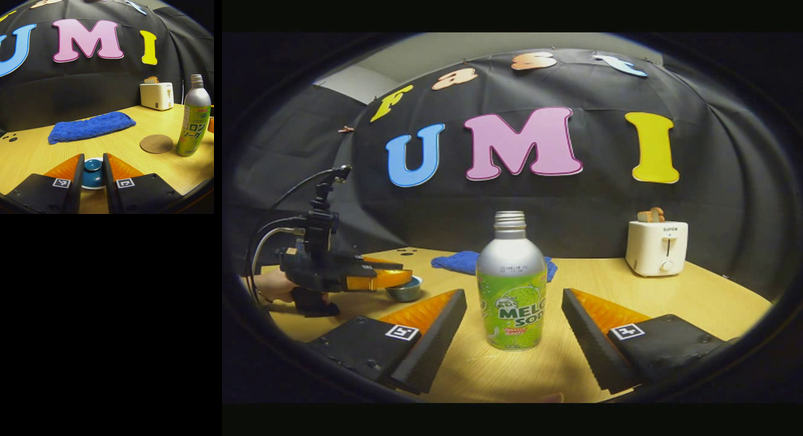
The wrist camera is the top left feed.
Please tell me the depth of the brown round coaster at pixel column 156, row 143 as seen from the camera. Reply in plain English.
Seen from the camera, the brown round coaster at pixel column 156, row 143 lies at a depth of 22.2 centimeters.
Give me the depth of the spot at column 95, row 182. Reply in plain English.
Measured from the camera, the spot at column 95, row 182 is 8.5 centimeters away.
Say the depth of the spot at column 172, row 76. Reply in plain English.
The spot at column 172, row 76 is at a depth of 60.2 centimeters.
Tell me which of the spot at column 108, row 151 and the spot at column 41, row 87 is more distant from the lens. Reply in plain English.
Comparing how far the spot at column 108, row 151 and the spot at column 41, row 87 are from the camera, the farther is the spot at column 41, row 87.
